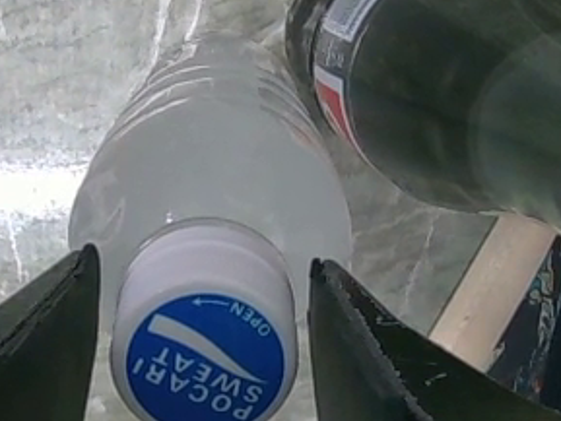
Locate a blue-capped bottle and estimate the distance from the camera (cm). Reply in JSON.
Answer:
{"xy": [204, 350], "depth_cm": 11.7}

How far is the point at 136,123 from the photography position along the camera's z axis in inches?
6.37

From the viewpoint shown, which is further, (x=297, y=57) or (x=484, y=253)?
(x=484, y=253)

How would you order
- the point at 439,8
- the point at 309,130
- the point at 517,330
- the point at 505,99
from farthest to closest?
the point at 517,330, the point at 309,130, the point at 439,8, the point at 505,99

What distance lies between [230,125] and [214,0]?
6.21 inches

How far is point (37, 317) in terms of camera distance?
0.106 metres

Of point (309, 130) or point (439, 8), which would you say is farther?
point (309, 130)

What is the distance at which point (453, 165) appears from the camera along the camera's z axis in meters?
0.130

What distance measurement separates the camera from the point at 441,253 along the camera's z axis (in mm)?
341

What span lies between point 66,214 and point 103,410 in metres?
0.097

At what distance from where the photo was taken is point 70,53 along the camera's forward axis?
0.303 metres

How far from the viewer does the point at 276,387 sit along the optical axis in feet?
0.393

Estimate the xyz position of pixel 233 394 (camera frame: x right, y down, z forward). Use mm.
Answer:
(-7, 29, 119)

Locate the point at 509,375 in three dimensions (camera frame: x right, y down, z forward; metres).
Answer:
(0.088, 0.063, 0.301)

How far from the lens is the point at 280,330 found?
11.7cm

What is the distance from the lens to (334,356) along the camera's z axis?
0.376 ft

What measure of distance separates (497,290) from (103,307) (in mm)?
219

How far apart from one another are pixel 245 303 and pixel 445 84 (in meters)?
0.050
